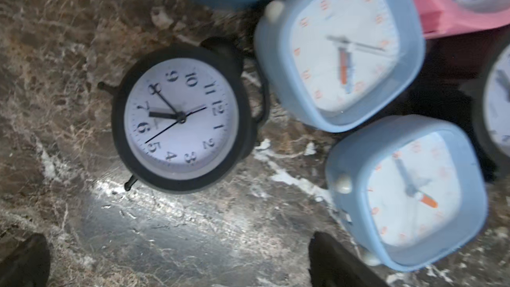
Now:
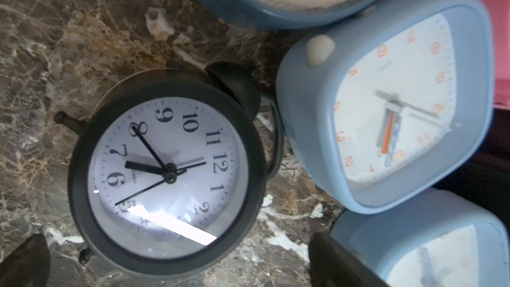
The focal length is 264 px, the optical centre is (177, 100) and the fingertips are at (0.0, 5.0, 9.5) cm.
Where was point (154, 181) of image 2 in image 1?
[171, 123]
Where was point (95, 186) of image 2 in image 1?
[130, 133]
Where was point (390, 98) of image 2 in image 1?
[340, 40]
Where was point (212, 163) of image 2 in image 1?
[212, 108]
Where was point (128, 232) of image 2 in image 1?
[157, 164]
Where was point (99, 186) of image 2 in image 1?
[132, 134]
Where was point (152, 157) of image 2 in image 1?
[167, 108]
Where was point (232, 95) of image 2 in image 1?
[220, 56]
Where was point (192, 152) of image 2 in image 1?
[196, 101]
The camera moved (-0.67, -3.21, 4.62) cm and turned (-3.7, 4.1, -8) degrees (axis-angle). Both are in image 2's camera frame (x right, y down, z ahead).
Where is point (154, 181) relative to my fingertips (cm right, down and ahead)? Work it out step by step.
Match in image 1: (171, 123)
Lens distortion: small
Corrected for the turn = (171, 123) rotated by (3.7, -4.1, 8) degrees = (150, 104)
Disparity in y = 104 - 181 = -77 px
Pixels from centre = 104 - 100 = 4 px
Depth = (focal length * move down - pixels from centre * move ahead) / disparity = (264 * (-3.21) - 4 * 4.62) / (-77) = (-847.44 - 18.48) / (-77) = -865.92 / (-77) = 11.2 cm
Right of the camera = (x - centre x) * depth / focal length = (154 - 177) * 11.2 / 264 = -1.0 cm
Down from the camera = (y - centre y) * depth / focal length = (181 - 100) * 11.2 / 264 = 3.4 cm
From the fingertips = (right, down, depth) - fingertips = (-1.0, 3.4, 11.2) - (0.0, 5.0, 9.5) = (-1.0, -1.6, 1.7) cm
Would the fingertips close on that exact spot? no
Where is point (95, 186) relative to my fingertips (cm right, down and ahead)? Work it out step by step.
Match in image 1: (130, 133)
Lens distortion: small
Corrected for the turn = (130, 133) rotated by (3.7, -4.1, 8) degrees = (108, 108)
Disparity in y = 108 - 186 = -78 px
Pixels from centre = 108 - 100 = 8 px
Depth = (focal length * move down - pixels from centre * move ahead) / disparity = (264 * (-3.21) - 8 * 4.62) / (-78) = (-847.44 - 36.96) / (-78) = -884.4 / (-78) = 11.3 cm
Right of the camera ~ -3.5 cm
Down from the camera ~ 3.5 cm
From the fingertips = (right, down, depth) - fingertips = (-3.5, 3.5, 11.3) - (0.0, 5.0, 9.5) = (-3.5, -1.5, 1.8) cm
Would the fingertips close on that exact spot? no
